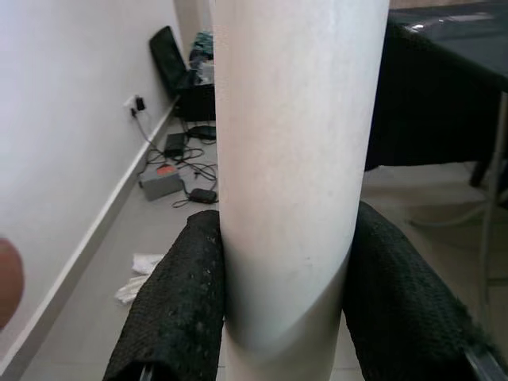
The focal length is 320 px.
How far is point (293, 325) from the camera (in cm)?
7.4
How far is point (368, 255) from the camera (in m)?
0.069
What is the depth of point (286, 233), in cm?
6.6
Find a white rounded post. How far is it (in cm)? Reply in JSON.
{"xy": [297, 61], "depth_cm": 5.7}
